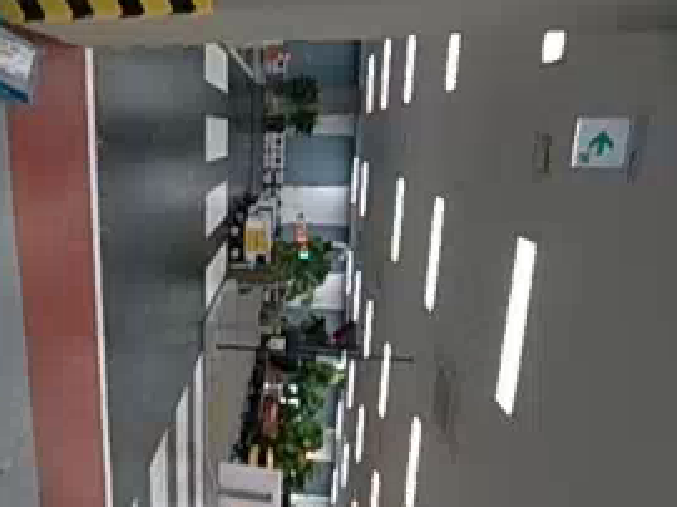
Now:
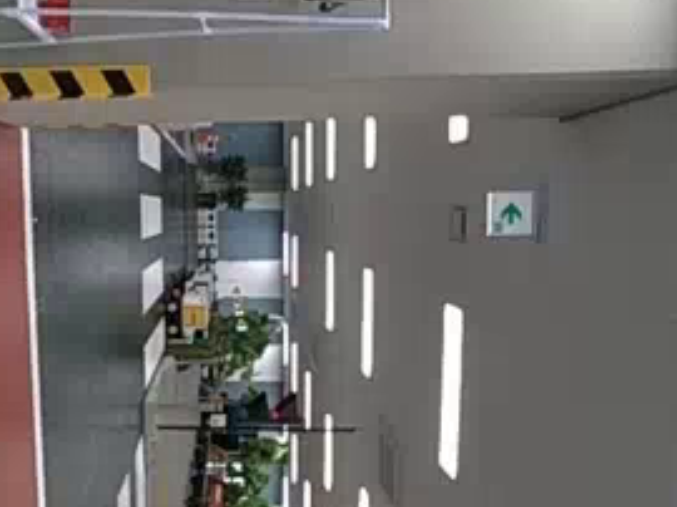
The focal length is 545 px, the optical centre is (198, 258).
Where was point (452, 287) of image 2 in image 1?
[529, 222]
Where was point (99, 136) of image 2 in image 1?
[164, 56]
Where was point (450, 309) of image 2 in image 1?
[522, 245]
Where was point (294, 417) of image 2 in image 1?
[352, 345]
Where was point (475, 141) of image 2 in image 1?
[570, 62]
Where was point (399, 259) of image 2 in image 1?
[475, 191]
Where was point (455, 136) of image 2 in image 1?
[549, 56]
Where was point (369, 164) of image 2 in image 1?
[450, 86]
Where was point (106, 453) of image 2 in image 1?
[166, 367]
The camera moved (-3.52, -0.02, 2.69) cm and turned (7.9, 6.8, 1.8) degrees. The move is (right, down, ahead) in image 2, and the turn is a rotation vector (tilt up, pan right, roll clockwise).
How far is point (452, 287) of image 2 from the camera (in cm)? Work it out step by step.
Same point in image 1: (529, 222)
Lens distortion: small
Without the rotation = (529, 222) rotated by (-7.9, -6.8, -1.8) degrees = (446, 288)
Shift in x = 446 − 452 = -6 px, too small to triangulate
Depth by eye ≈ 396.7 cm
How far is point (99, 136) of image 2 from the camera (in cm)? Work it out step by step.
Same point in image 1: (164, 56)
Lens distortion: small
Without the rotation = (164, 56) rotated by (-7.9, -6.8, -1.8) degrees = (96, 138)
Shift in x = 96 − 99 = -3 px, too small to triangulate
Depth by eye ≈ 465.6 cm
